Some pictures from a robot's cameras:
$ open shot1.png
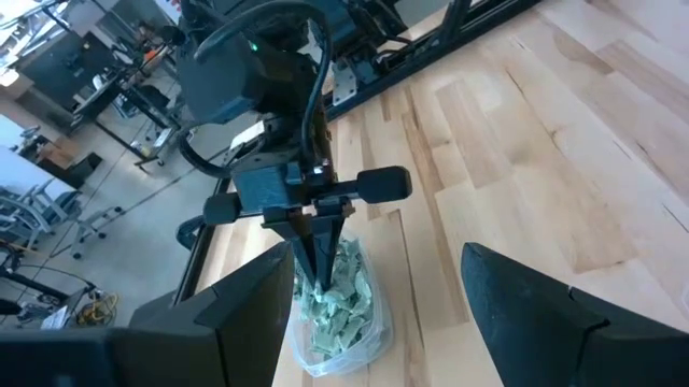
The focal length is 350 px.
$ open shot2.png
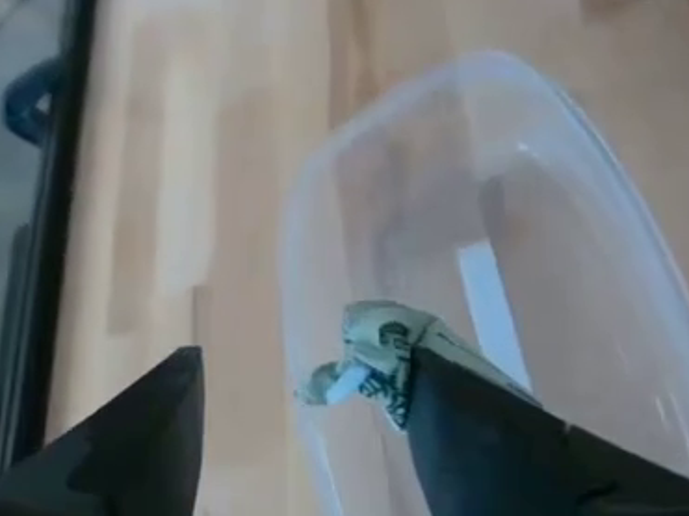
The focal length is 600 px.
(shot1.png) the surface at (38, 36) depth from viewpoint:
3.2 metres
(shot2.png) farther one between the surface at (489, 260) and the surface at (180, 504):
the surface at (489, 260)
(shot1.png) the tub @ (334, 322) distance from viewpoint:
0.3 metres
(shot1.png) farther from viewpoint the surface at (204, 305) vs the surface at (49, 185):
the surface at (49, 185)
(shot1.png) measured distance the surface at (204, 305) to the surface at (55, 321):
3.4 metres
